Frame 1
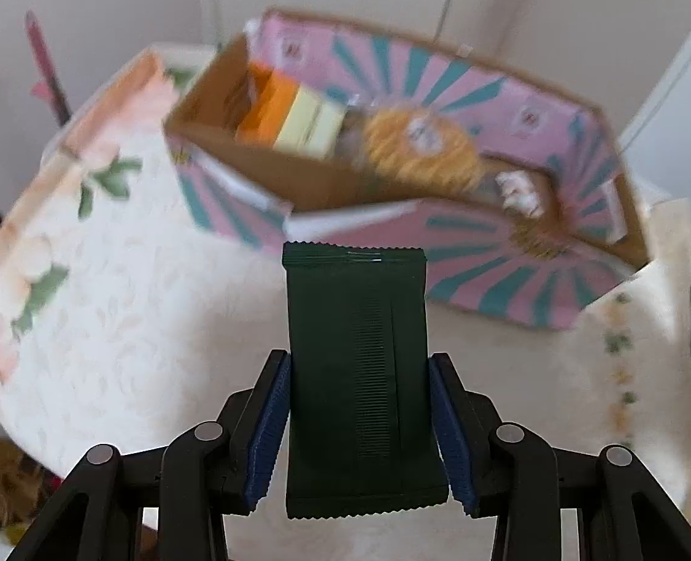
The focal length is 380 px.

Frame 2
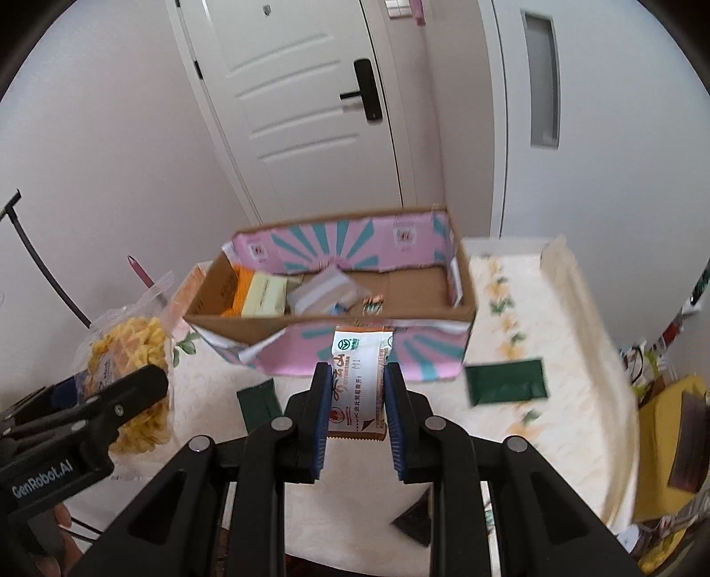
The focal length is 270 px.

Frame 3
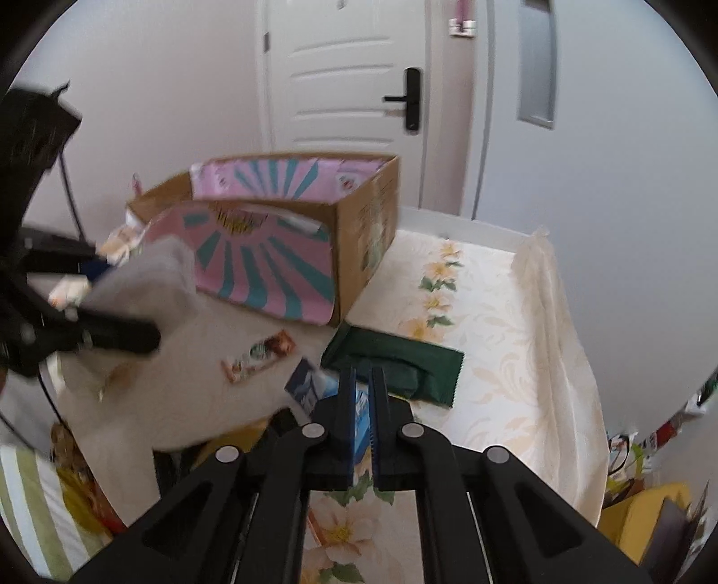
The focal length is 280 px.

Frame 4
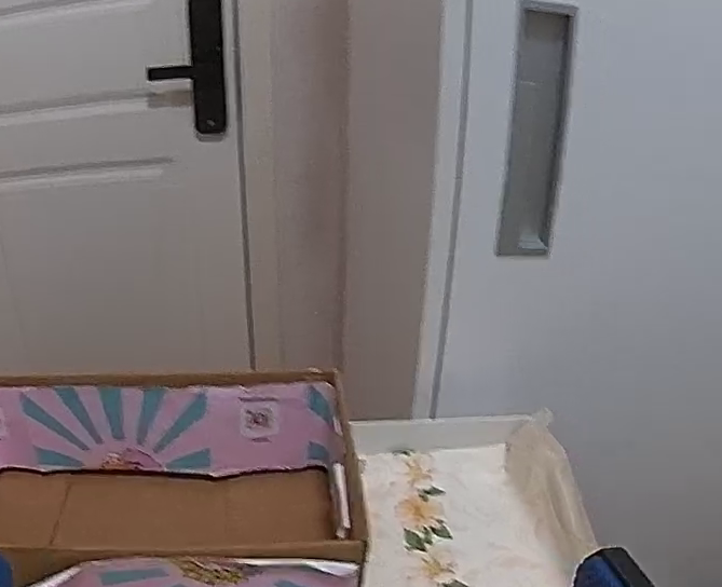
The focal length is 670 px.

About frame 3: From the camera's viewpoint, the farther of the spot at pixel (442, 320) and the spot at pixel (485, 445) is the spot at pixel (442, 320).
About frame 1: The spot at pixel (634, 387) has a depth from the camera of 9.8 inches.
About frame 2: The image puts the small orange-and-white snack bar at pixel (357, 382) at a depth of 4.9 inches.
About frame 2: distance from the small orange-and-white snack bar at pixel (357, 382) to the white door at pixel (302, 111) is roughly 45.7 inches
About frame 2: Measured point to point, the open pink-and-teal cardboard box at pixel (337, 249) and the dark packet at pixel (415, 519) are 13.3 inches apart.
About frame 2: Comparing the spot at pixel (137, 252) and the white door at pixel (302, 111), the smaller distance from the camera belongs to the spot at pixel (137, 252).
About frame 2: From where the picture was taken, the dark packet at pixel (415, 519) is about 6.9 inches away.
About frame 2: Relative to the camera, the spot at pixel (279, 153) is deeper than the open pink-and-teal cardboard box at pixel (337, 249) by 27.2 inches.
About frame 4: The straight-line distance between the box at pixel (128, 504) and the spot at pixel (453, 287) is 12.2 inches.
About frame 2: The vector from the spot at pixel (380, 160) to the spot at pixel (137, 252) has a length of 40.1 inches.
